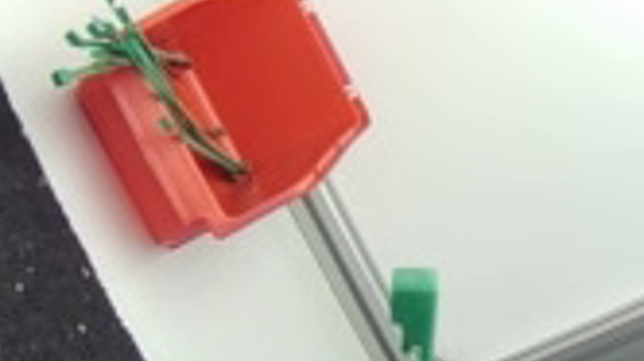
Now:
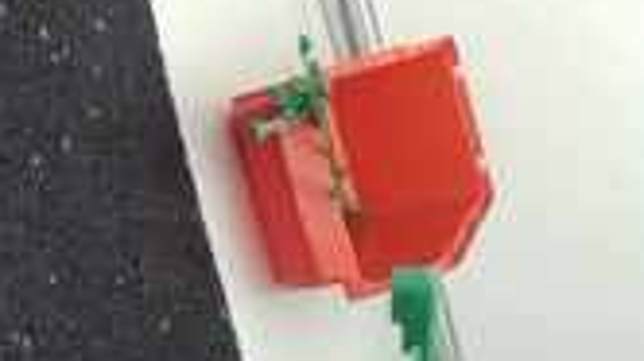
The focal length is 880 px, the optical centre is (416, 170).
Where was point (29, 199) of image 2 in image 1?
out of view
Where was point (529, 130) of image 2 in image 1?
[402, 52]
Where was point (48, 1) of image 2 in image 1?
out of view
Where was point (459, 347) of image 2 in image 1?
[388, 286]
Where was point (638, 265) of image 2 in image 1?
[543, 162]
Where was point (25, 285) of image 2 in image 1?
out of view
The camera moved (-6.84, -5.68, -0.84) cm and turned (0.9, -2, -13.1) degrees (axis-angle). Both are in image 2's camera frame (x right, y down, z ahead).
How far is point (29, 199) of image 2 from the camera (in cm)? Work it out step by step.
Match in image 1: out of view, so can't triangulate
Depth ≈ 34.1 cm
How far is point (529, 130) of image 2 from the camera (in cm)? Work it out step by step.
Match in image 1: (402, 52)
Lens distortion: small
Corrected for the turn = (402, 52) rotated by (-0.9, 2, 13.1) degrees = (458, 69)
Parallax in x = 458 - 529 = -71 px
Pixels from centre = 458 - 416 = 42 px
Depth = (focal length * move right - pixels from centre * move ahead) / parallax = (880 * (-6.84) - 42 * (-0.84)) / (-71) = (-6019.2 - (-35.28)) / (-71) = -5983.92 / (-71) = 84.3 cm
